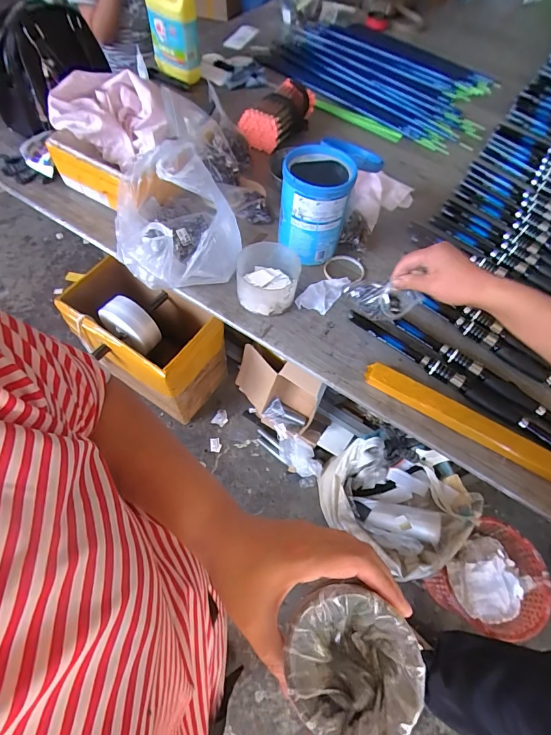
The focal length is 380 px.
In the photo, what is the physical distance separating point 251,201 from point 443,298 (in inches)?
19.16

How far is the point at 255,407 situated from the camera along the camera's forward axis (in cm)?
134.6

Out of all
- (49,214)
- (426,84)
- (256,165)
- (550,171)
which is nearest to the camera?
(49,214)

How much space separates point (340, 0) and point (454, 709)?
88.52 inches

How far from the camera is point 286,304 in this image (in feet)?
2.241

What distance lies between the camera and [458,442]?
23.66 inches

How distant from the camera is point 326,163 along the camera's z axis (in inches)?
27.03

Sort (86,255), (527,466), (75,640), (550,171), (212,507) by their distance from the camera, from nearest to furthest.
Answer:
1. (75,640)
2. (212,507)
3. (527,466)
4. (550,171)
5. (86,255)

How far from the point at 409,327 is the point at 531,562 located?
2.745 feet

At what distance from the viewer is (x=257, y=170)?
0.868 meters

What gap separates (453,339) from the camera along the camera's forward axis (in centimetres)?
70.9

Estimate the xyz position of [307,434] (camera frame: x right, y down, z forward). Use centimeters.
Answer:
(11.4, 23.5, 132.2)

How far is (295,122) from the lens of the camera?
3.110 feet

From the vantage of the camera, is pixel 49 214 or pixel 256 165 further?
pixel 256 165

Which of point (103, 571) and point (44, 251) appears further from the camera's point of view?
point (44, 251)

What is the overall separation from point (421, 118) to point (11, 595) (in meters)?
1.318

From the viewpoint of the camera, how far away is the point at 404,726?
0.704 ft

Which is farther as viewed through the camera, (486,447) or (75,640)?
(486,447)

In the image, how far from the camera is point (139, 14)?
4.100 ft

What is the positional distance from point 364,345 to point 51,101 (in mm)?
780

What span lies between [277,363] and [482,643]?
0.880 metres

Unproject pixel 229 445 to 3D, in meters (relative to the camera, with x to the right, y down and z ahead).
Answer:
(-0.169, 0.286, 1.380)

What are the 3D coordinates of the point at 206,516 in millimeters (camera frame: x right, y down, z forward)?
(-53, 115, 290)
